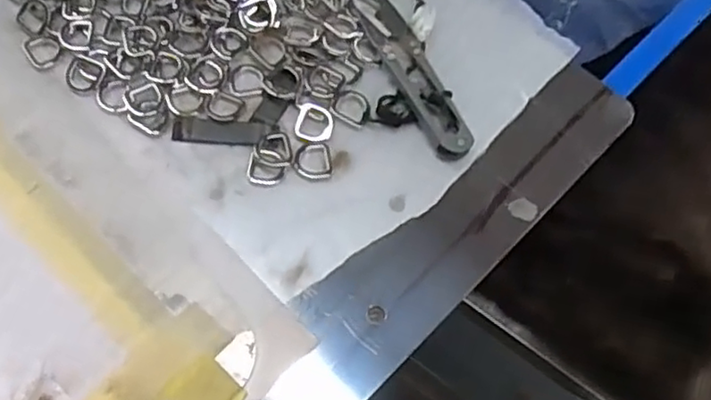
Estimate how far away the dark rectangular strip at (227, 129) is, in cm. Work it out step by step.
Edge pixels: (172, 126), (270, 132)
Real span ≈ 4.6 cm
Apparent span = √((270 − 172)² + (132 − 126)²) = 98 px
Focal length ≈ 670 px
Depth = focal length × real span ÷ apparent span = 670 × 4.6 ÷ 98 = 31.4 cm
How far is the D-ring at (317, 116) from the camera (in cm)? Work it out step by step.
Edge pixels: (294, 124), (334, 124)
Real span ≈ 1.9 cm
Apparent span = 334 − 294 = 40 px
Depth = focal length × real span ÷ apparent span = 670 × 1.9 ÷ 40 = 31.8 cm
